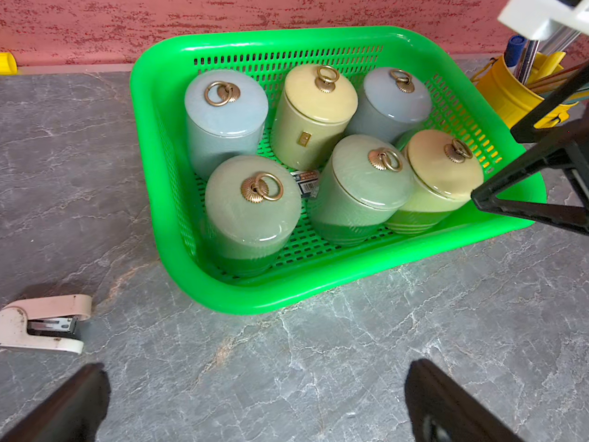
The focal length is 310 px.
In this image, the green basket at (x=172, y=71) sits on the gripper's left.
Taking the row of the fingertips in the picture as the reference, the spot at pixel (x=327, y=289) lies above it.
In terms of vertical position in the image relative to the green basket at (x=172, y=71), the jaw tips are further down.
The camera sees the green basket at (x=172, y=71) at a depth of 31.7 cm.
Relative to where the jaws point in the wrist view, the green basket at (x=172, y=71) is 5.4 cm up.
